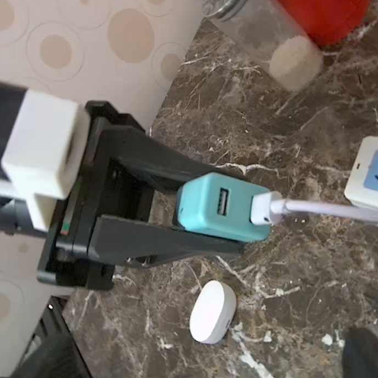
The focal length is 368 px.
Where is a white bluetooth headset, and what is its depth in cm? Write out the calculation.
Pixel: (212, 312)
Edges: (194, 304), (231, 321)
Apparent size = √((231 − 194)² + (321 − 304)²) = 41 px
Real size ≈ 4.4 cm
Depth = focal length × real size / apparent size = 368 × 4.4 / 41 = 39.5 cm
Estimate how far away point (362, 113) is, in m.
0.388
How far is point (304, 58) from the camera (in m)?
0.443
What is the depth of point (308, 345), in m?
0.322
